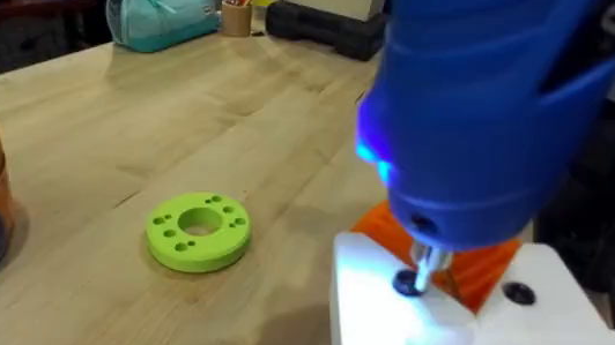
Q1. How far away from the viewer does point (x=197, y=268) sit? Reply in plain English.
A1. I'd estimate 13.2 inches.

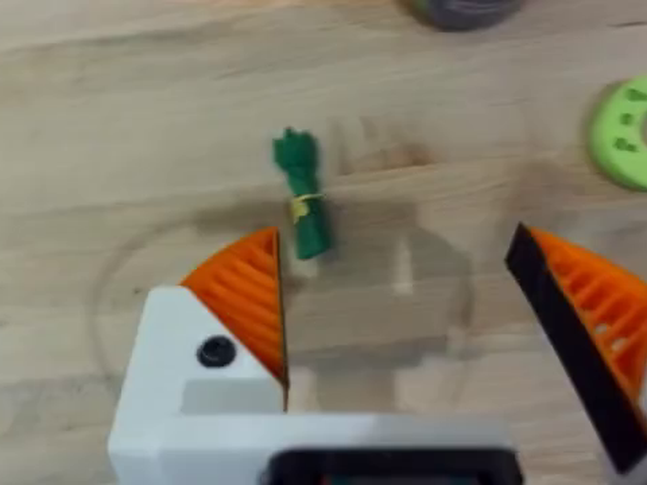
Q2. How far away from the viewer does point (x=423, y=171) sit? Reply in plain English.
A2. I'd estimate 16.3 inches.

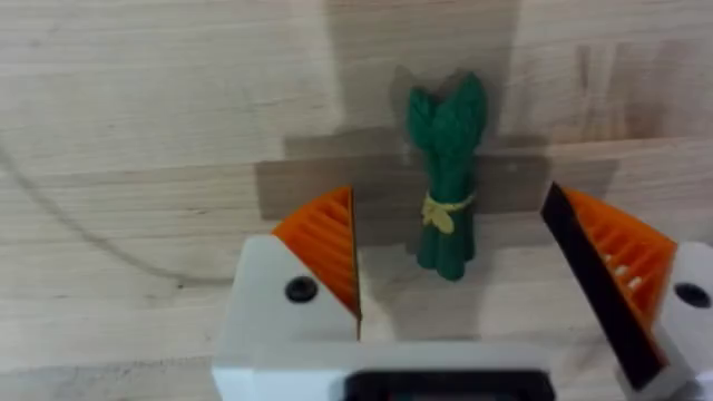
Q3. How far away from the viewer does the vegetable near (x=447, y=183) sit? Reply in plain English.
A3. I'd estimate 5.6 inches.

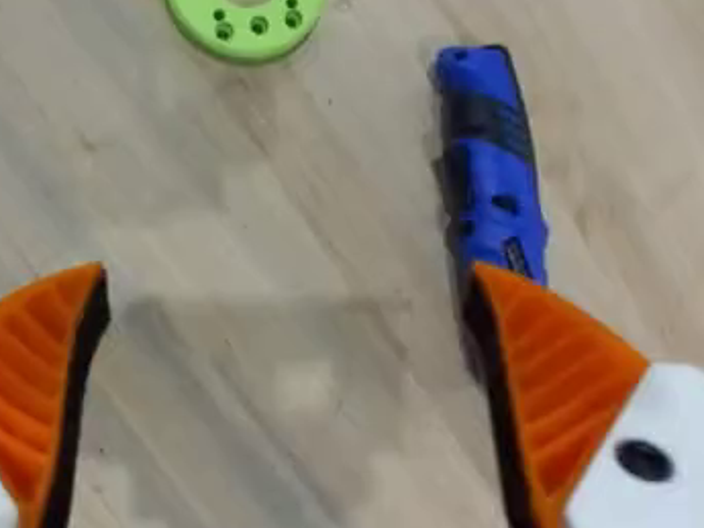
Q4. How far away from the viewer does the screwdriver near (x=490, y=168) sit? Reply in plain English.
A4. I'd estimate 16.0 inches.

